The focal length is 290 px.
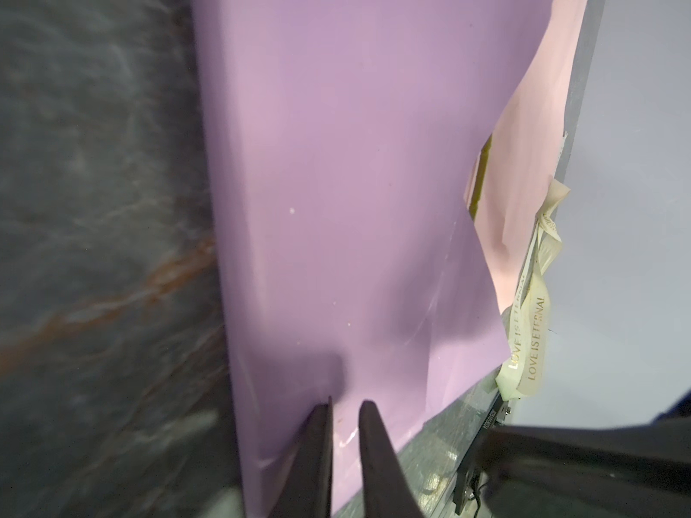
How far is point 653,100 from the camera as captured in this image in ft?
1.542

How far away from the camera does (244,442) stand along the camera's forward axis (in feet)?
0.272

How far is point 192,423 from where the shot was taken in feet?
0.233

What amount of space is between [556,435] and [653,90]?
25.39 inches

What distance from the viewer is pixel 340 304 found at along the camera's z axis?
0.092 meters

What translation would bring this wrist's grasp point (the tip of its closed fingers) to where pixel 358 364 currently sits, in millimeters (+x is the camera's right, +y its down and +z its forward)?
(7, -14, 12)

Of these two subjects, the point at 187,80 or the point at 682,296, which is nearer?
the point at 187,80

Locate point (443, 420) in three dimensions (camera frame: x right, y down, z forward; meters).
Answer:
(0.079, 0.122, 0.239)

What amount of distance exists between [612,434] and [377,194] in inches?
3.71

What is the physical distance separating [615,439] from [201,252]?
0.398 ft

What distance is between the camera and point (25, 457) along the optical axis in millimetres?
49

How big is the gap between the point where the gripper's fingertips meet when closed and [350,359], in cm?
1.9

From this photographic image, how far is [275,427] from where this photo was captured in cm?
8.6

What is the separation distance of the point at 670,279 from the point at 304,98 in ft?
2.335

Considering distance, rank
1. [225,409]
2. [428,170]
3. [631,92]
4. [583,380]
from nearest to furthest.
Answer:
1. [225,409]
2. [428,170]
3. [631,92]
4. [583,380]

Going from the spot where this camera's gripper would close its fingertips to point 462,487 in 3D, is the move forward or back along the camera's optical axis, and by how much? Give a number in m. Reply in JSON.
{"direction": "forward", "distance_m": 0.250}

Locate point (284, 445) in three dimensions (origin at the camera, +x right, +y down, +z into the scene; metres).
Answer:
(-0.019, 0.053, 0.090)

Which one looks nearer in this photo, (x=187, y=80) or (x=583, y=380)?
(x=187, y=80)

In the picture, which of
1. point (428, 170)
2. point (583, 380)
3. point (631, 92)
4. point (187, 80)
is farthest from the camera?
point (583, 380)

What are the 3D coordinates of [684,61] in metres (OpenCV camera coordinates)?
(0.511, -0.279, 0.445)

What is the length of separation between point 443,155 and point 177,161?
0.085 m

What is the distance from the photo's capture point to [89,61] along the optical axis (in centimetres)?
4.4

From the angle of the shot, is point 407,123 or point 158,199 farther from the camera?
point 407,123

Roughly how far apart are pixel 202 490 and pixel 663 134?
716 millimetres

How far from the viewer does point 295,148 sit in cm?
6.5

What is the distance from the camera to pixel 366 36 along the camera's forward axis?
6.8 cm

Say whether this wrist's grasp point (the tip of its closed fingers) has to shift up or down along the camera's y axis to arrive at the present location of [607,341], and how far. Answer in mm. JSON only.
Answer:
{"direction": "down", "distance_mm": 97}
